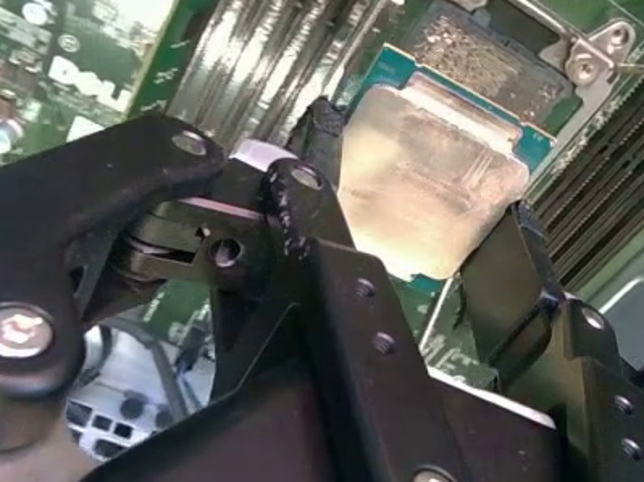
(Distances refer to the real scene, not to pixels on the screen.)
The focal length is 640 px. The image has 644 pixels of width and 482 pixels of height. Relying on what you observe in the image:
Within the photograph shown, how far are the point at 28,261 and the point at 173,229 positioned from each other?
32 mm

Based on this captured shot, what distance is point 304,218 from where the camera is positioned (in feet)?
0.333

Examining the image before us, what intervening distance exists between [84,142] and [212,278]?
0.029 m

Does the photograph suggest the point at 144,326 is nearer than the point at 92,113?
No

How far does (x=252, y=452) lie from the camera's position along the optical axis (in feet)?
0.215

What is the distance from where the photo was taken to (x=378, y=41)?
18.6 cm

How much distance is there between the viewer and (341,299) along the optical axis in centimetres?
8.2

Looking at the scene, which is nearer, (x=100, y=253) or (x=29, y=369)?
(x=29, y=369)

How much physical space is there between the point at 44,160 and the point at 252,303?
4.0cm

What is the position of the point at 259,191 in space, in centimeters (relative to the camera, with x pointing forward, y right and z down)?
(11.4, -1.1, -0.9)

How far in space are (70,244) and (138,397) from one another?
249 millimetres

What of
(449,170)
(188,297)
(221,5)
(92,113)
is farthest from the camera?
(188,297)

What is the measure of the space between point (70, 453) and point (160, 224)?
0.141 feet

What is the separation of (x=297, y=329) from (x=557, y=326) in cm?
5.3

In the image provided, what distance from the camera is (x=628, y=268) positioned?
0.742ft

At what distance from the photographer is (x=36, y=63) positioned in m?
0.200

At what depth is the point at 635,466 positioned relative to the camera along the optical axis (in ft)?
0.261

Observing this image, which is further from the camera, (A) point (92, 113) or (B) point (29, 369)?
(A) point (92, 113)

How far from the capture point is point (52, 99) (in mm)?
206

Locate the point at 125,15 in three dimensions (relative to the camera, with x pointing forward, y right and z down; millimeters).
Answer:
(189, -57, -66)

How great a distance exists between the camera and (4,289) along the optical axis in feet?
0.218

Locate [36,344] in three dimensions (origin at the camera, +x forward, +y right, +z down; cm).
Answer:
(6.3, -2.7, 1.0)

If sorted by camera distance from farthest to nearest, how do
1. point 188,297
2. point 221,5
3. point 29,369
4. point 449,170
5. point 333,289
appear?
point 188,297, point 221,5, point 449,170, point 333,289, point 29,369
